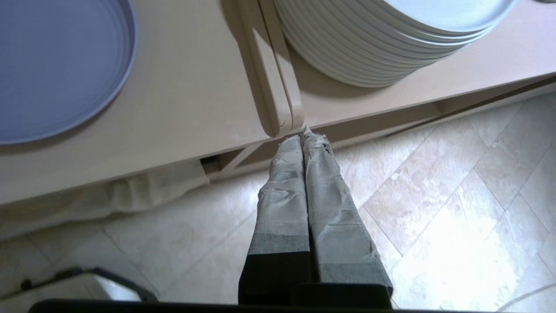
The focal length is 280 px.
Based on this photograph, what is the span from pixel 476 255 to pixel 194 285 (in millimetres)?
1334

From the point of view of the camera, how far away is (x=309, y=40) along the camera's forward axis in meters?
0.286

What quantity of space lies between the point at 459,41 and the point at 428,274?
133.2 cm

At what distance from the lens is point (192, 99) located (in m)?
0.288

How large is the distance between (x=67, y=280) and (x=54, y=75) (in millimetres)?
679

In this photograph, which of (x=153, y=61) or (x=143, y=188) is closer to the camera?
(x=153, y=61)

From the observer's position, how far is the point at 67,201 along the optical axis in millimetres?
587

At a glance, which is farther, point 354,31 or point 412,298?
point 412,298

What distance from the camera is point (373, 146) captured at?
122.4 cm

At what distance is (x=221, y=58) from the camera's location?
0.994 feet

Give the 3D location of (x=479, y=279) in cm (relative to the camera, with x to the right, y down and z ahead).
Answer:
(98.9, 60.1, 137.3)

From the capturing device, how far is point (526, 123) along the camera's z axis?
1486 millimetres

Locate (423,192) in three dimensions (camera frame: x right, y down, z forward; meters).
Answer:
(0.674, 0.163, 1.304)

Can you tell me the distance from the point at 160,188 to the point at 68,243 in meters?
0.473

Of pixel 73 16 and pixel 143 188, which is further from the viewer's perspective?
pixel 143 188

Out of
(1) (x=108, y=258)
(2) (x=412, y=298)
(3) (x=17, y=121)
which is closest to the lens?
(3) (x=17, y=121)

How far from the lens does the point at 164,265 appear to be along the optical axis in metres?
0.976

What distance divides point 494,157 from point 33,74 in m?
1.791

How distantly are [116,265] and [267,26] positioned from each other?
37.68 inches

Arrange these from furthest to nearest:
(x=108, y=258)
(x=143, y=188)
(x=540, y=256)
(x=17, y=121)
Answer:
(x=540, y=256) → (x=108, y=258) → (x=143, y=188) → (x=17, y=121)

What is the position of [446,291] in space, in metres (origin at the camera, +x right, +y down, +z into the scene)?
(0.788, 0.631, 1.312)

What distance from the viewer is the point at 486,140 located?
4.660ft

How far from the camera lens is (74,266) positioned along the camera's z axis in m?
0.886
